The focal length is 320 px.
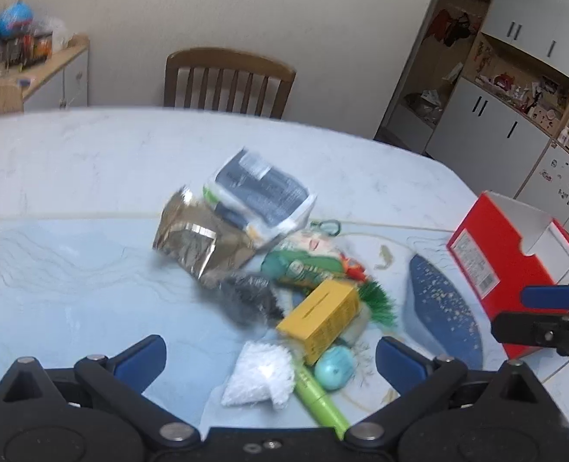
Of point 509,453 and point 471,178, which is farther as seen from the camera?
point 471,178

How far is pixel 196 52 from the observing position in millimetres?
932

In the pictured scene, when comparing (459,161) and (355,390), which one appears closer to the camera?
(355,390)

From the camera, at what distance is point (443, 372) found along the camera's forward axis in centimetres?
8.2

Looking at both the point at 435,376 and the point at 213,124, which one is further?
the point at 213,124

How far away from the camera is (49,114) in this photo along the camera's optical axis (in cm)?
46.0

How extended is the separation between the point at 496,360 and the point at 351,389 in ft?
0.709

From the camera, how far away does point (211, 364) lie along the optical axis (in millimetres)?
229

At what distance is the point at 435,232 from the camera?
47.8 centimetres

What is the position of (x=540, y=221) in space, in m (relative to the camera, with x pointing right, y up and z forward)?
(0.491, 0.033, 0.478)

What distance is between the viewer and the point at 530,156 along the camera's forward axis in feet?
5.550

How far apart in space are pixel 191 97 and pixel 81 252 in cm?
95.7

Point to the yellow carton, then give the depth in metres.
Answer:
(319, 315), 0.243 metres

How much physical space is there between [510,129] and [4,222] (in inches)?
102.24

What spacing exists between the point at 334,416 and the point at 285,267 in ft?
0.455

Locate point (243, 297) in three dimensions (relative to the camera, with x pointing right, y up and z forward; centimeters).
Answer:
(-3.2, -5.1, 24.7)

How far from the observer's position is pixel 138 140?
0.448 m

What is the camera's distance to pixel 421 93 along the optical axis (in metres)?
2.744
